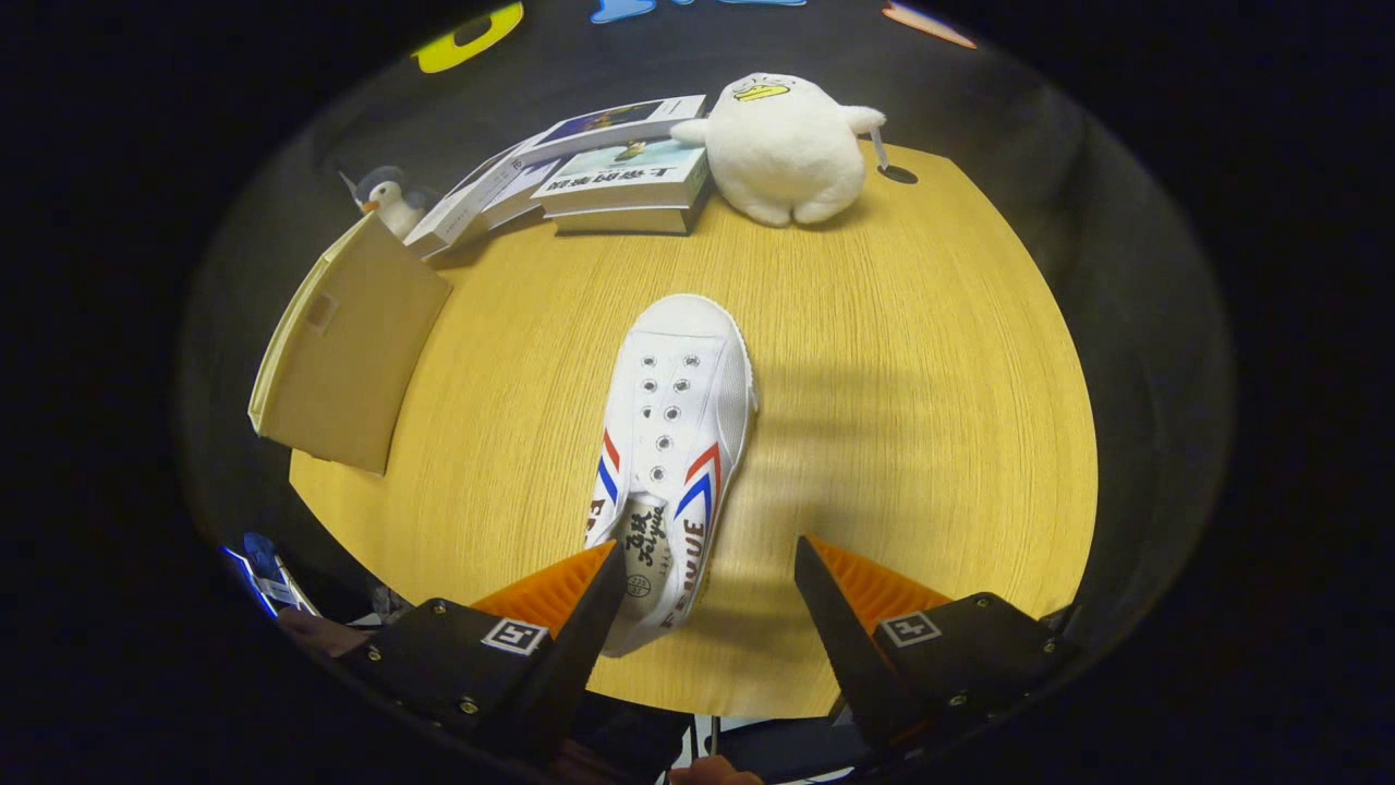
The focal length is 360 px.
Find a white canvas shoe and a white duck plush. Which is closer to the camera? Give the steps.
White canvas shoe: at (680, 407), depth ≈ 18.7 cm
White duck plush: at (797, 178), depth ≈ 23.1 cm
Compare the depths: 18.7 < 23.1
Answer: white canvas shoe
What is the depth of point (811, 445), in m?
0.22
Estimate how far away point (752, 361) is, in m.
0.25
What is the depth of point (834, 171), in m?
0.22
